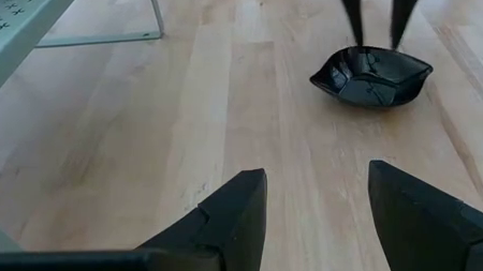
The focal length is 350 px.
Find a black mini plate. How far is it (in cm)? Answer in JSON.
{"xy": [372, 77], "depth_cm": 29.6}
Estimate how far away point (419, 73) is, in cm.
30.1
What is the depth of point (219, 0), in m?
0.478
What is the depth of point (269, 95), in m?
0.334
